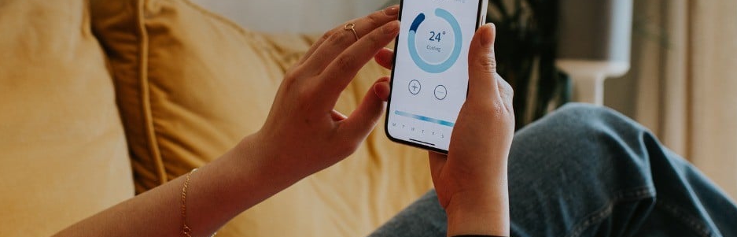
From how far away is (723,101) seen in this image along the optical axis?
2.02 meters

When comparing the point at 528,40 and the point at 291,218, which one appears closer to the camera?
the point at 291,218

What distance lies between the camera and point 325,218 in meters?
1.12

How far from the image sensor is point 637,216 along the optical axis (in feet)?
3.25

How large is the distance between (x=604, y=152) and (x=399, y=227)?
0.28 metres

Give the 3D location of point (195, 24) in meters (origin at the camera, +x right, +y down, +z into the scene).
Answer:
(-0.23, -0.13, 1.12)

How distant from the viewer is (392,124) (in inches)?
29.9

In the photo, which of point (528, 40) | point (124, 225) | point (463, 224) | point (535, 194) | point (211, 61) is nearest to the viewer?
point (463, 224)

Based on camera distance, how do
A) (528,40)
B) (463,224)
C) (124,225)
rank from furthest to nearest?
(528,40)
(124,225)
(463,224)

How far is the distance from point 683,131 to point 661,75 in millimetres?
170

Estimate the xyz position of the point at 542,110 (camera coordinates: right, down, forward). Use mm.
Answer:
(429, -19, 2035)

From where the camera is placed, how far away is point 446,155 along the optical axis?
71 centimetres

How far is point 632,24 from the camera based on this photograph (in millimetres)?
2161

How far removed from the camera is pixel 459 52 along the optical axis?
2.39ft

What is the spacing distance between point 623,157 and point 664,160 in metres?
0.06

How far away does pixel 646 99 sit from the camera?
2220 mm

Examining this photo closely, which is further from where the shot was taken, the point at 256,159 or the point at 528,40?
the point at 528,40

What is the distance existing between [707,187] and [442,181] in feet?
1.75

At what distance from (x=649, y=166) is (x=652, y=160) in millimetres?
24

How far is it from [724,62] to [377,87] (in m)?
1.57

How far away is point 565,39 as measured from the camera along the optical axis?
183 cm

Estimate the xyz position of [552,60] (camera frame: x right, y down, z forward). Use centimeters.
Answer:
(45, -14, 203)

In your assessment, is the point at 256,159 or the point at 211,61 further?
the point at 211,61
